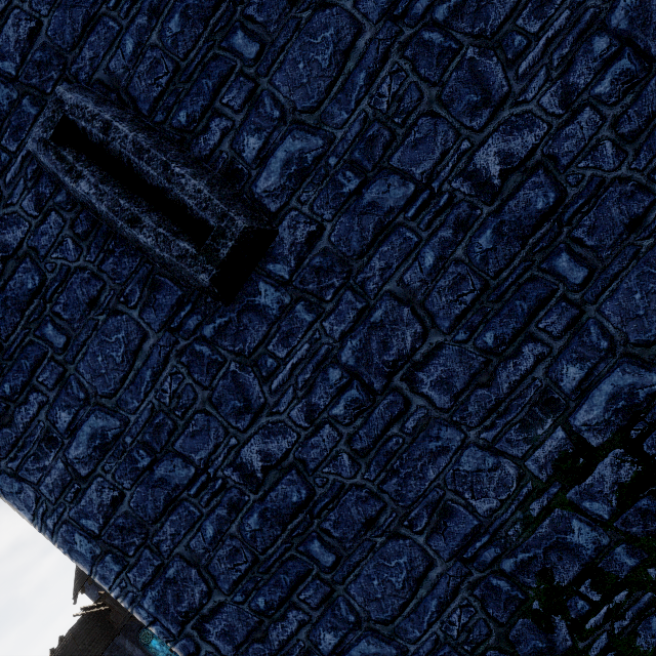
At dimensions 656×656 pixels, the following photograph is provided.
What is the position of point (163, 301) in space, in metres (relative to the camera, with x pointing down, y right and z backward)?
(-0.27, -1.67, -3.33)

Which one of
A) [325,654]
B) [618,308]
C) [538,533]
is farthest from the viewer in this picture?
[325,654]

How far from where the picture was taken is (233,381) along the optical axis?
3281 millimetres

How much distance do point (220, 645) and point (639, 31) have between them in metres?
6.85

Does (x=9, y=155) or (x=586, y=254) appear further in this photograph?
(x=9, y=155)

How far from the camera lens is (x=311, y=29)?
2.96 meters

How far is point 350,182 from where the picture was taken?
300 centimetres

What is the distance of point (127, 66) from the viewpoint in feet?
10.6

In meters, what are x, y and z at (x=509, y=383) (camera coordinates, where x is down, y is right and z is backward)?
(0.50, 1.62, -2.93)

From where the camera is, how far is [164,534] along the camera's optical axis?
3.50 m

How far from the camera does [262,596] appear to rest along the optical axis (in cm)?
339

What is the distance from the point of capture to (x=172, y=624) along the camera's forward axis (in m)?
3.55

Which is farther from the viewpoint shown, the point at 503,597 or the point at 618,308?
the point at 503,597

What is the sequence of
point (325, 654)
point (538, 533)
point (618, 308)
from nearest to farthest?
point (618, 308)
point (538, 533)
point (325, 654)

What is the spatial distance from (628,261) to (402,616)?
3.84 meters

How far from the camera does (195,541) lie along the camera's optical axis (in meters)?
3.45

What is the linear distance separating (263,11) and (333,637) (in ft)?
19.9

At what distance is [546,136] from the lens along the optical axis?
2762 millimetres

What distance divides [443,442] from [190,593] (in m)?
3.13

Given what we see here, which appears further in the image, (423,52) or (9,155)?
(9,155)

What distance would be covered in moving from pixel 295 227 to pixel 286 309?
2.56 feet

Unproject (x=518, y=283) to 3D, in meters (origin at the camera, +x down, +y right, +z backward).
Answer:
(-0.39, 1.66, -2.87)

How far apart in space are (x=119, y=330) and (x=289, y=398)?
1.92m
